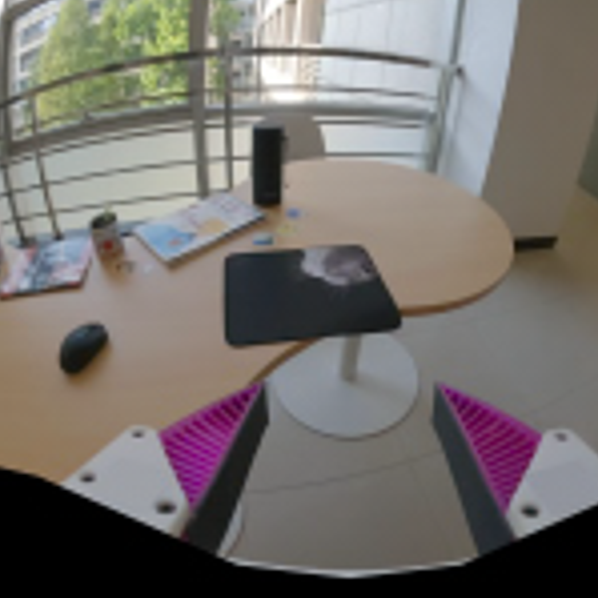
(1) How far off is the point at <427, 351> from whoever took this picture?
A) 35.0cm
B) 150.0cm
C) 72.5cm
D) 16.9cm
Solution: B) 150.0cm
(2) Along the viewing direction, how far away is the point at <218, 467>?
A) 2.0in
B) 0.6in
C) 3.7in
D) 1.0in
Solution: C) 3.7in
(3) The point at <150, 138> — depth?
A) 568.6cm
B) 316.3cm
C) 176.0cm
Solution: C) 176.0cm
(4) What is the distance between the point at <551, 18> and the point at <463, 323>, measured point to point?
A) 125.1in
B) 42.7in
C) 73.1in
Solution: C) 73.1in
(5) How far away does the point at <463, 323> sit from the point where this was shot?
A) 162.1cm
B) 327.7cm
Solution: A) 162.1cm
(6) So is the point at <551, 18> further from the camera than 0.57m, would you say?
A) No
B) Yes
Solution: B) Yes
